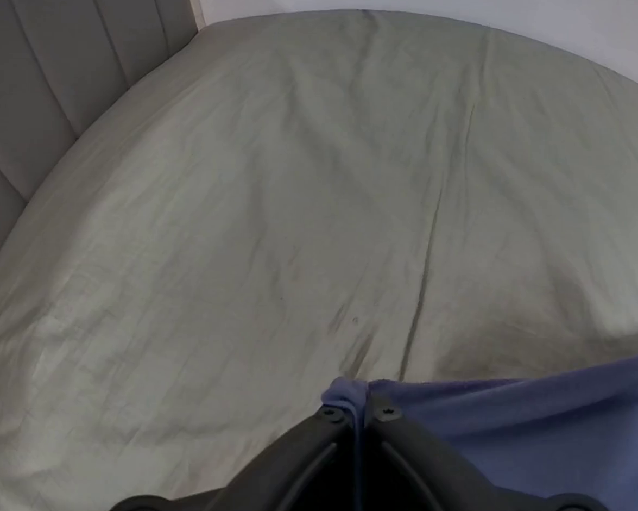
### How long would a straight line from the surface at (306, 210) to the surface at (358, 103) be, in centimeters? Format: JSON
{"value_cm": 16.9}

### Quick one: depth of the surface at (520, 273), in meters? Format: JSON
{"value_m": 0.197}

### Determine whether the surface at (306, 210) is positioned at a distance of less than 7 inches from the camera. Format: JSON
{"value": false}

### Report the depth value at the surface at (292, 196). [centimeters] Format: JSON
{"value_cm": 25.8}

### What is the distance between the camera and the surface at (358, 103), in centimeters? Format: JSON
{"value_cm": 32.9}

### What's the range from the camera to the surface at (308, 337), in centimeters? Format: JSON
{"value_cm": 19.3}

